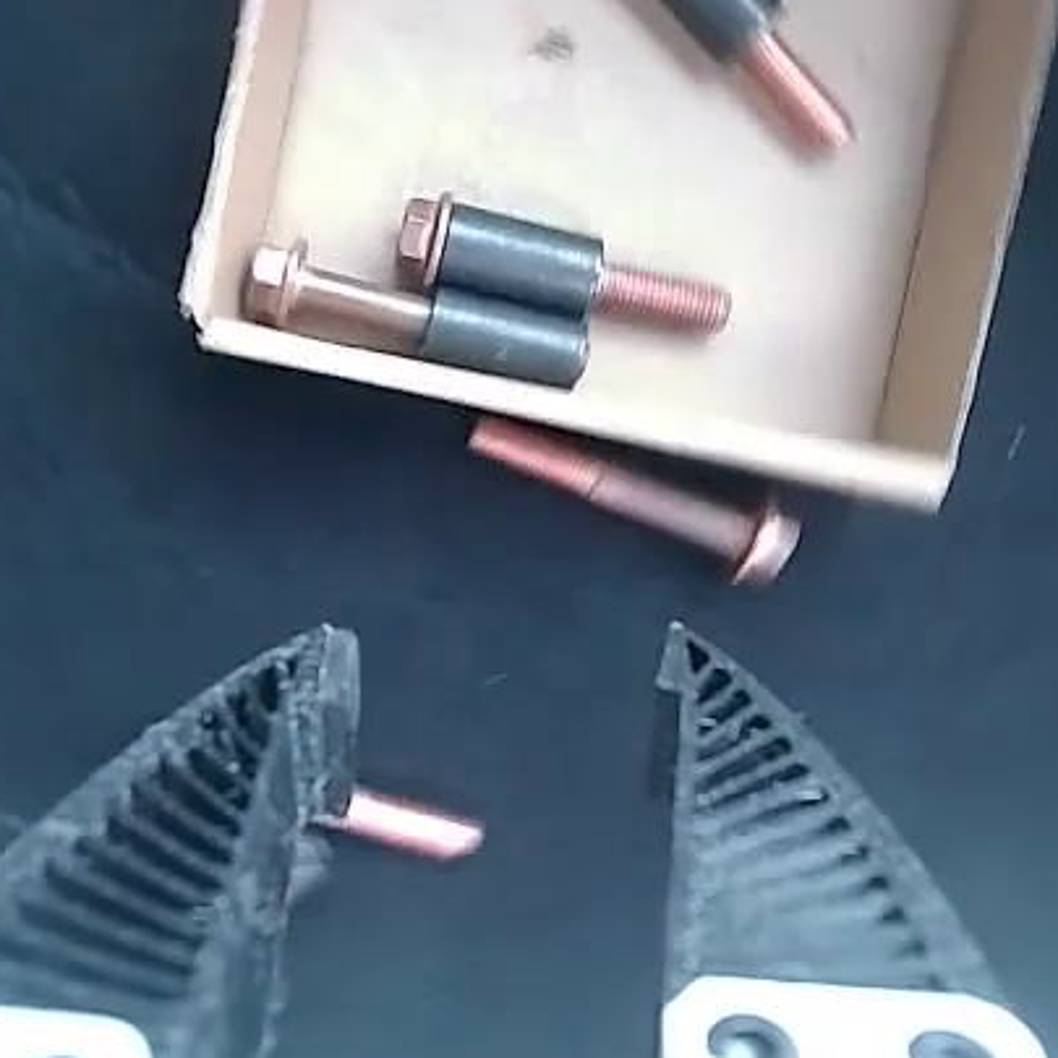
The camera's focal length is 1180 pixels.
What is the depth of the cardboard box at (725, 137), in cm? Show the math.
True size ≈ 16.3 cm
Edge pixels: (235, 39), (1014, 195)
Apparent size = √((1014 - 235)² + (195 - 39)²) = 794 px
Depth = focal length · true size / apparent size = 1180 · 16.3 / 794 = 24.2 cm
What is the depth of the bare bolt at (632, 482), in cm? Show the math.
True size ≈ 7.1 cm
Edge pixels: (500, 418), (788, 559)
Apparent size = √((788 - 500)² + (559 - 418)²) = 321 px
Depth = focal length · true size / apparent size = 1180 · 7.1 / 321 = 26.1 cm
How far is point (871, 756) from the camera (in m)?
0.28
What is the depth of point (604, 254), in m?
0.27
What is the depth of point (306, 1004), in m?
0.28
